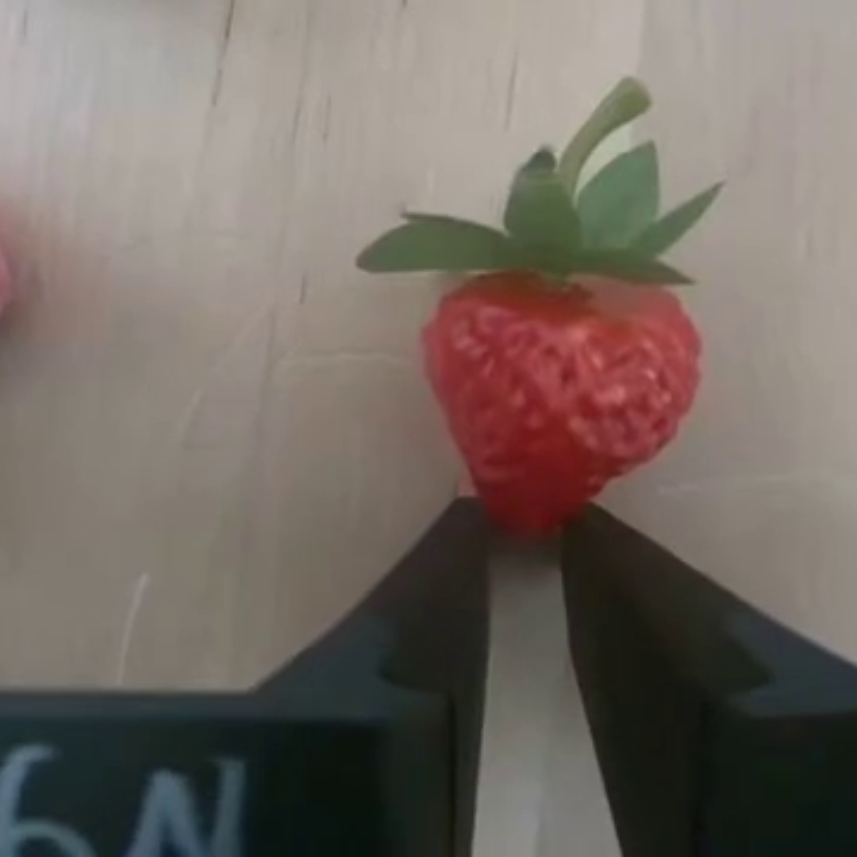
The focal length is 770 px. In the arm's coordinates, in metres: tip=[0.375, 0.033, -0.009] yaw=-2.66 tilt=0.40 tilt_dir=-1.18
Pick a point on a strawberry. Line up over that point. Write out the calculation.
Strawberry: pixel (563, 389)
Where the gripper would land: (516, 554)
Gap right in the picture ≈ 0.002 m
Gap up in the picture ≈ 0.021 m
Picture right, in the arm's axes = (cos(yaw), sin(yaw)) = (cos(-2.66), sin(-2.66)) = (-0.886, -0.463)
Picture up, in the arm's axes = (-sin(yaw), cos(yaw)) = (0.463, -0.886)
Move = gap right * picture right + gap up * picture up = 0.002 * (-0.886, -0.463) + 0.021 * (0.463, -0.886) = (0.008, -0.020) m
New position = tip + move = (0.375, 0.033) + (0.008, -0.020) = (0.383, 0.013) m
Length of the move = sqrt(0.008^2 + (-0.020)^2) = 0.022 m
Already lined up (within 0.02 m)? 0.022 >= 0.02, so no
